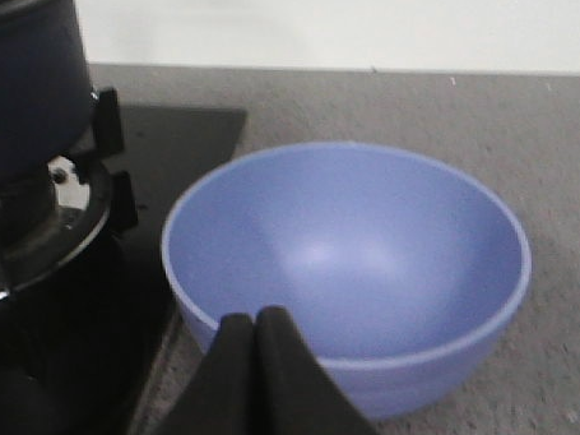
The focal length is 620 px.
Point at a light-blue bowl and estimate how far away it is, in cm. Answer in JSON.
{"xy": [395, 260], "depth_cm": 32.9}
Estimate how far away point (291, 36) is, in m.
0.582
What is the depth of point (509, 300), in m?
0.220
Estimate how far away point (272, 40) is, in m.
0.586
